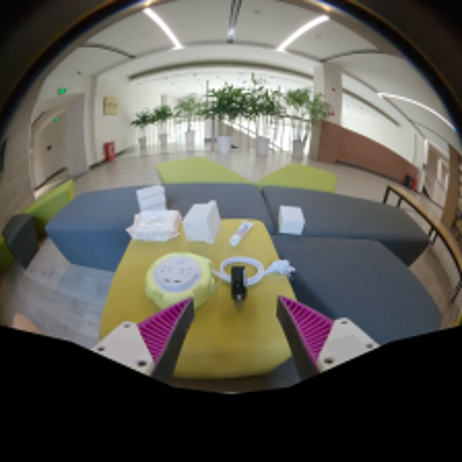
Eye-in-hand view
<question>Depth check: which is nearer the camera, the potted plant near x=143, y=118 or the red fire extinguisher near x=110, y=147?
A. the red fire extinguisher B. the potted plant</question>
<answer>A.</answer>
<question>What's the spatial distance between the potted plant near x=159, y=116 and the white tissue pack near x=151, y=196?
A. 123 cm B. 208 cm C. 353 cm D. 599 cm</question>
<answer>D.</answer>
